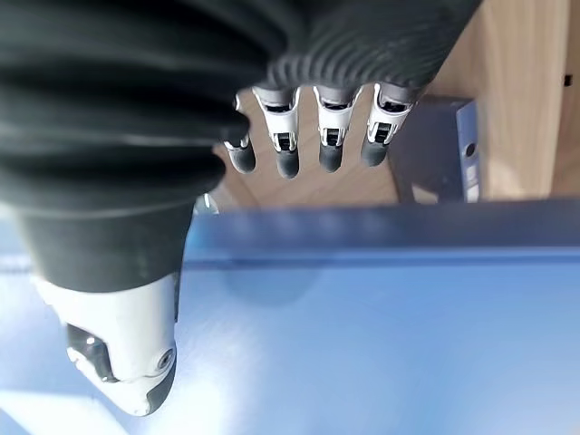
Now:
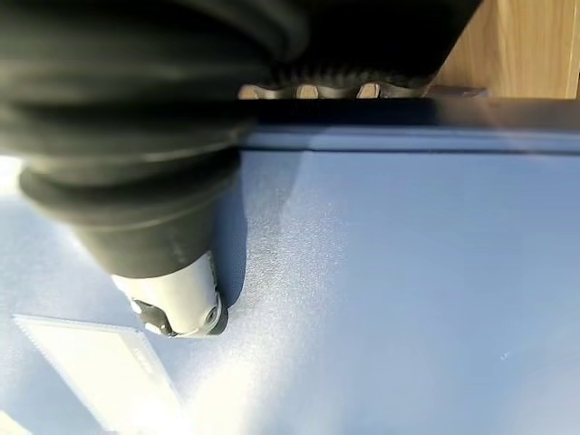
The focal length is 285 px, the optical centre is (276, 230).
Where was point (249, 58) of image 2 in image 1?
on the gripper
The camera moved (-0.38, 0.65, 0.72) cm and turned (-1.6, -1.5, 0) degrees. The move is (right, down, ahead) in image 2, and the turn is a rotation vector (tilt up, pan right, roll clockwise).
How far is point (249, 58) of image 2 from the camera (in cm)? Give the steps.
Match in image 1: it moves with the camera, so can't triangulate
Estimated depth ≈ 5.4 cm
